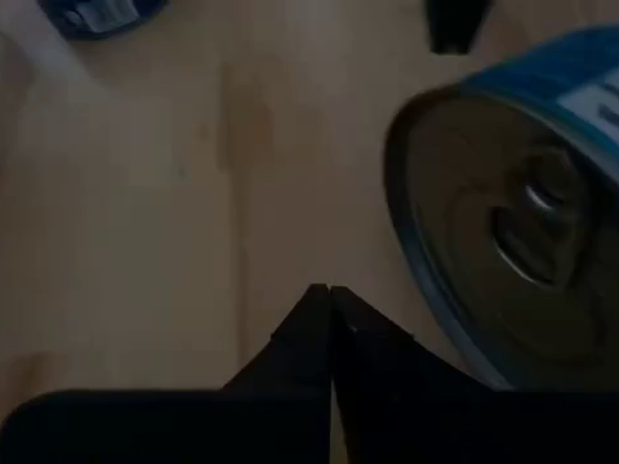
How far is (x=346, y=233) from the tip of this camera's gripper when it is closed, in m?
0.046

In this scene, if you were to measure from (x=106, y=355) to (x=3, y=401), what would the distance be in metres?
0.038

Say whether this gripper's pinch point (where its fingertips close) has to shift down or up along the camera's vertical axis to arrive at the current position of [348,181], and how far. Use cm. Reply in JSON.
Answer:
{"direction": "up", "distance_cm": 4.0}

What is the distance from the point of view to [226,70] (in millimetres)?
208

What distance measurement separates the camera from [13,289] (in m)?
0.159

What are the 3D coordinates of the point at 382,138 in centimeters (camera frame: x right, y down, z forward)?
(2.9, -3.8, 17.1)

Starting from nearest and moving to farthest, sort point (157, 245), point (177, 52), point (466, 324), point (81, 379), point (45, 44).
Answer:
point (466, 324), point (81, 379), point (157, 245), point (177, 52), point (45, 44)

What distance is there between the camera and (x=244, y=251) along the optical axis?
153 millimetres

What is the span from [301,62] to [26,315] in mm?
161

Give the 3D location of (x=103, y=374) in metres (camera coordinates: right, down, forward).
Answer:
(-0.069, 0.048, 0.137)

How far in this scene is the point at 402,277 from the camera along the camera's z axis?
0.456 ft

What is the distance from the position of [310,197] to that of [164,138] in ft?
0.258

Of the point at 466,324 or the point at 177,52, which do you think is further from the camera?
the point at 177,52

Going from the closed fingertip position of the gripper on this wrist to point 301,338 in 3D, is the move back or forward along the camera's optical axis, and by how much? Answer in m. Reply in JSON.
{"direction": "back", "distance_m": 0.035}

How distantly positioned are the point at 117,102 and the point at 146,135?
3.4 centimetres

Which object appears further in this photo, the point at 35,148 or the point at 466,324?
the point at 35,148

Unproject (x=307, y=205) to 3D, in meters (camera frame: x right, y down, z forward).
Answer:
(-0.001, -0.010, 0.159)

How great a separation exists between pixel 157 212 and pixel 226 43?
4.19 inches

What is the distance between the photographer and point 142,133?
0.637ft

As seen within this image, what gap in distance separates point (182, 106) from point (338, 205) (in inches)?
3.84

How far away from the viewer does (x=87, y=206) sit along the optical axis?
0.176m

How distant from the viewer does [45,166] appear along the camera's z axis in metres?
0.193

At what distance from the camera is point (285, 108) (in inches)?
7.40

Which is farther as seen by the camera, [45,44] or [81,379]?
[45,44]

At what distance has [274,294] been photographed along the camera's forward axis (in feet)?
0.468

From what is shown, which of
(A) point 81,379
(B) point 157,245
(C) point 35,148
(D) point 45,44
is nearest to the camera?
(A) point 81,379

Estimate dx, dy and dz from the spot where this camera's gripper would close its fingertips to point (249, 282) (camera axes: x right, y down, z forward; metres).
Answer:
(-0.028, -0.002, 0.037)
